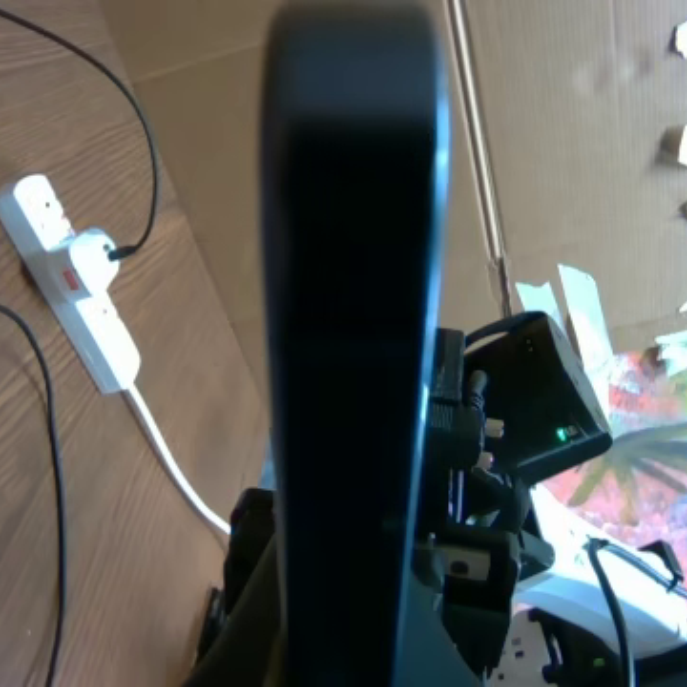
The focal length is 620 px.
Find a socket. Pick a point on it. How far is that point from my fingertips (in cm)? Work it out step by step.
Where the fingertips would meet: pixel (344, 564), depth ~ 9.5 cm
Socket: pixel (54, 249), depth ~ 51.7 cm
Forward = object depth - fingertip depth = 51.7 - 9.5 = 42.2 cm
Right of the fingertips ~ -24.7 cm
Down from the fingertips ~ -11.4 cm
Total distance = sqrt(forward**2 + right**2 + down**2) = sqrt(42.2**2 + (-24.7)**2 + (-11.4)**2) = 50.2 cm
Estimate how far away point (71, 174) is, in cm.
63.0
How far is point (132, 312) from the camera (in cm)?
69.0
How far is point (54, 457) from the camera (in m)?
0.502
